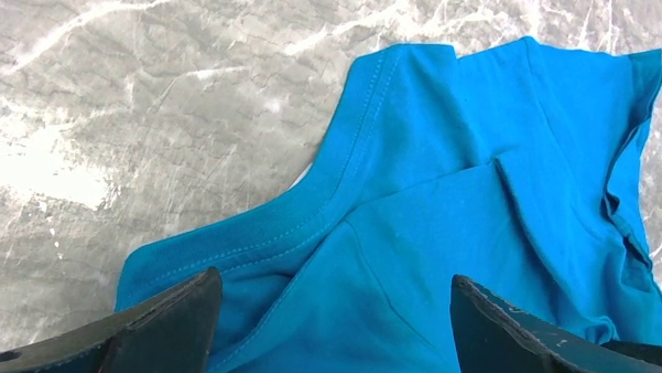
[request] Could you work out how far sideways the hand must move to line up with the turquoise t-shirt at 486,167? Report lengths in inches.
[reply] About 3.3 inches to the right, I think.
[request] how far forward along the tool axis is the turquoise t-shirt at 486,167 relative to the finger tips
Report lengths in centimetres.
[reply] Still 10.9 centimetres.
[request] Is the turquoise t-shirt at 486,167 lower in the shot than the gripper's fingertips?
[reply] No.
